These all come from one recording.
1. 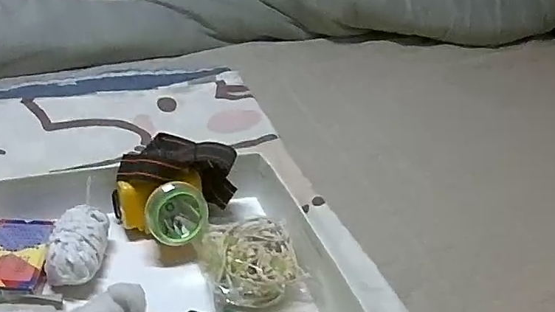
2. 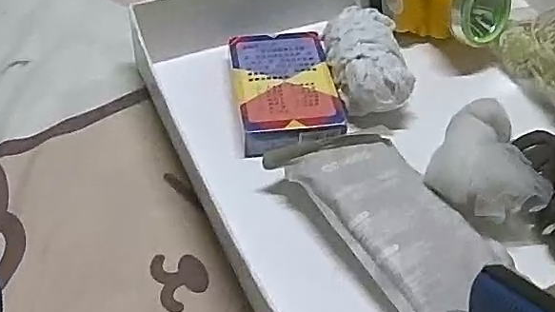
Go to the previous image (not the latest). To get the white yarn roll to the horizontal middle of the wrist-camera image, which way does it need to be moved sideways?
right
